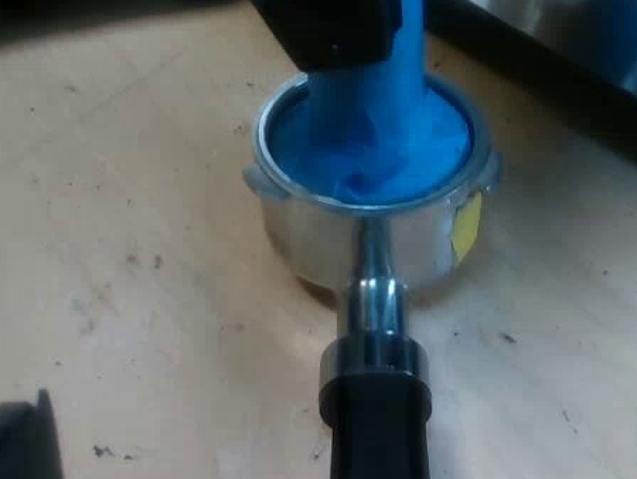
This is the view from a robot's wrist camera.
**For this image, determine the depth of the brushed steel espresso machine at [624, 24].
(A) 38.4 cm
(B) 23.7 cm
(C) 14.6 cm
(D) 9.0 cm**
B

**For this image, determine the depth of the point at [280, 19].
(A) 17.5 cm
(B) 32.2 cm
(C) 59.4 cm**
A

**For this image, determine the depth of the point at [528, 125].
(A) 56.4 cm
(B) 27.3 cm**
B

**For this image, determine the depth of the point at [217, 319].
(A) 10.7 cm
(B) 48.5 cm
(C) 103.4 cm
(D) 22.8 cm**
D

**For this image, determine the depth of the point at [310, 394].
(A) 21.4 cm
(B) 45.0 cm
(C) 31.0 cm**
A

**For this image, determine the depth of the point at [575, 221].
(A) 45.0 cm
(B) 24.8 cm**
B

